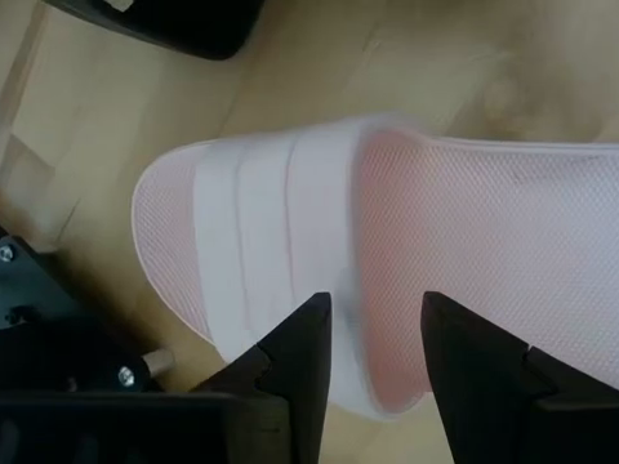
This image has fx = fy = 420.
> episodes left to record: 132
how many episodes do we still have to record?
132 episodes
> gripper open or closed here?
open
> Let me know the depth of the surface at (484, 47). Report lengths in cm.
Around 15 cm
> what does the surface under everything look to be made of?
It looks like light-coloured wood.
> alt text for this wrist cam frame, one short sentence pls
A pale pink, textured item with a white ridged band lies on a wooden surface in front of a black gripper.
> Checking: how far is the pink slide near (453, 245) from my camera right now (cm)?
Around 14 cm
